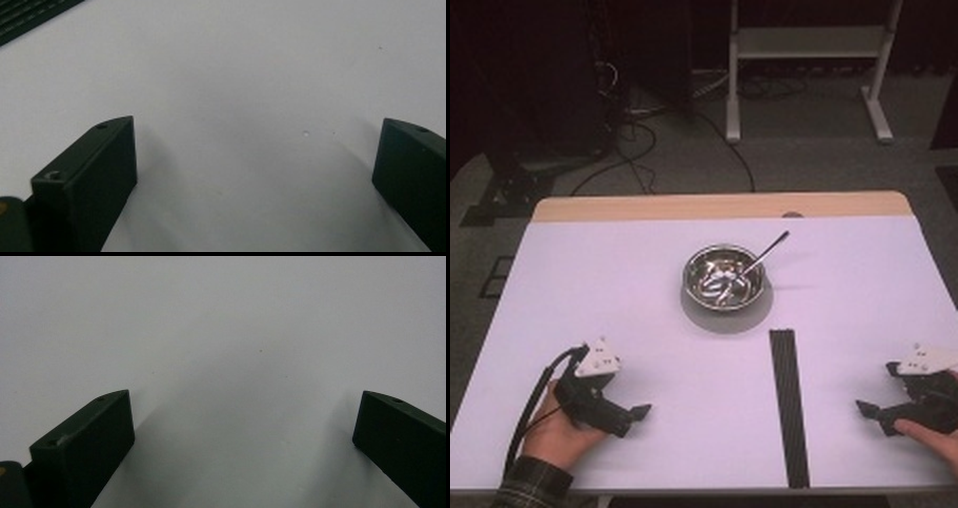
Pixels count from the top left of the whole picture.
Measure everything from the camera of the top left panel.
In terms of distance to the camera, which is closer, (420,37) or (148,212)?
(148,212)

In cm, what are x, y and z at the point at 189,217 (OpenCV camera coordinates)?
(-1.1, 2.9, 9.9)

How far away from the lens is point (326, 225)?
9.8 cm

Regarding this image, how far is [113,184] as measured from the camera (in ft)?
0.25

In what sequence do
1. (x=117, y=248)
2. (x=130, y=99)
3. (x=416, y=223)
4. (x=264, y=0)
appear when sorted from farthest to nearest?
(x=264, y=0) → (x=130, y=99) → (x=117, y=248) → (x=416, y=223)

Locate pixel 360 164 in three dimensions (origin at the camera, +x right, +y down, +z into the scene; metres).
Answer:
(0.048, 0.014, 0.106)

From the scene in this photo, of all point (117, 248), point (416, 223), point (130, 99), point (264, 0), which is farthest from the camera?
point (264, 0)

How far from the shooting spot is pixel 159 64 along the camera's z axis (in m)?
0.12

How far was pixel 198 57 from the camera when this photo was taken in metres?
0.12

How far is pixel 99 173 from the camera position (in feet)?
0.23

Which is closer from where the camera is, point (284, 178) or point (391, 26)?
point (284, 178)

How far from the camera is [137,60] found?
0.12 m

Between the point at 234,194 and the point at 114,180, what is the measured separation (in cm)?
4.1

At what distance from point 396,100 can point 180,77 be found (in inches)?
3.36

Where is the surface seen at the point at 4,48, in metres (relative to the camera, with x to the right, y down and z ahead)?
(-0.094, -0.034, 0.129)

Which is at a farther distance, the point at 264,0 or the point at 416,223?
the point at 264,0

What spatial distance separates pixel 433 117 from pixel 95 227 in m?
0.12

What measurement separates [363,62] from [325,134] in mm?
39

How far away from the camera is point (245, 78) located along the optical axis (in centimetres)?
12.1

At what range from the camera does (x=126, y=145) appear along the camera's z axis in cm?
8.2

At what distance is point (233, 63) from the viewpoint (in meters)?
0.12

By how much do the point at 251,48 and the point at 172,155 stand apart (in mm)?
56

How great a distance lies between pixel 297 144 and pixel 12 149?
0.10 m
